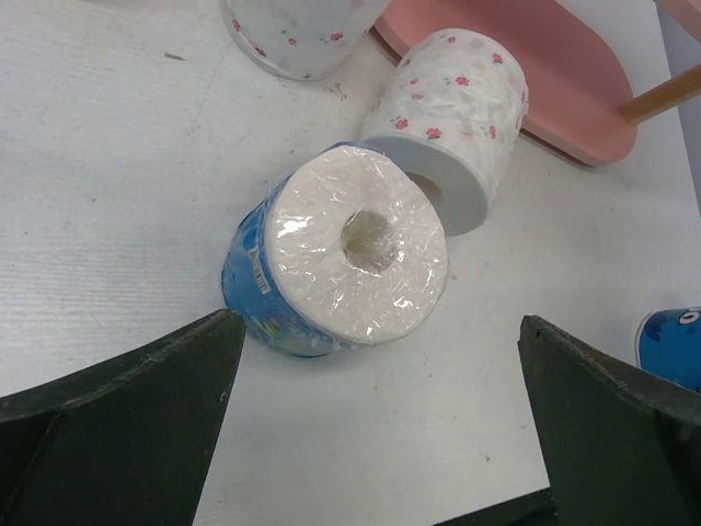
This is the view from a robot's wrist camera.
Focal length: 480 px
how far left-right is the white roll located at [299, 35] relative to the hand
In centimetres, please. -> 6.3 to the left
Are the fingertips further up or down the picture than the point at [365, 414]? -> up
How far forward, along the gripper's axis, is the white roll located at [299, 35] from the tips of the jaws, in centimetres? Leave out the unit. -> 24.7
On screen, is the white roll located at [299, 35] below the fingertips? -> no
